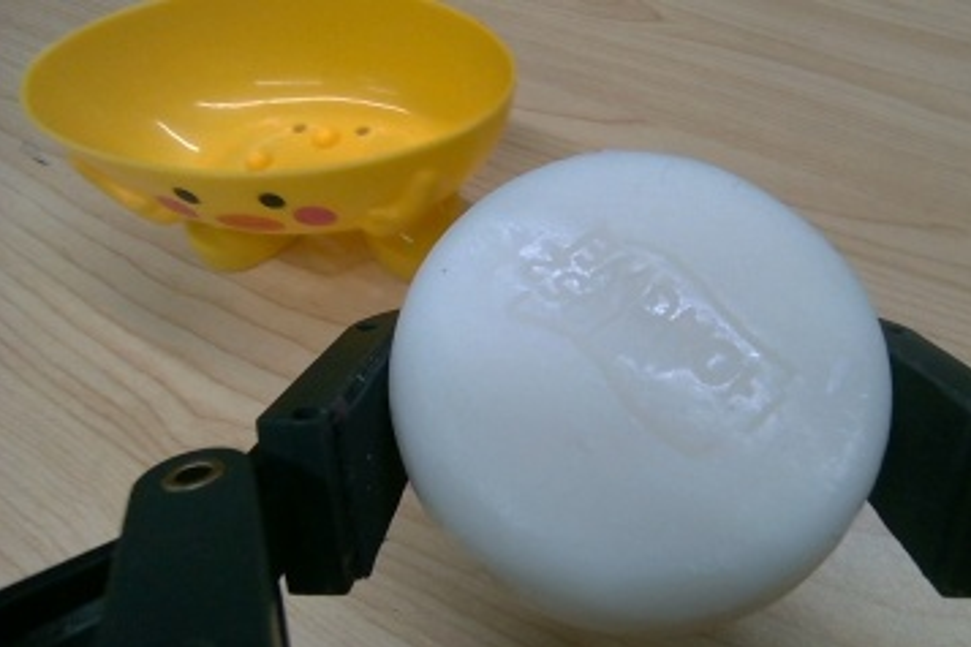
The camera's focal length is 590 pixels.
[request] State whether the round white embossed soap bar lies to the right or left of the yellow bowl at (276, 120) as seen in the image.
[reply] right
[request] In the picture, does the path from the yellow bowl at (276, 120) to the round white embossed soap bar go down or up?
[reply] down
[request] Is the round white embossed soap bar wider than 2 centimetres in width? Yes or no?
[reply] yes
[request] Seen from the camera, does the yellow bowl at (276, 120) appear closer or farther than the round white embossed soap bar?
[reply] farther
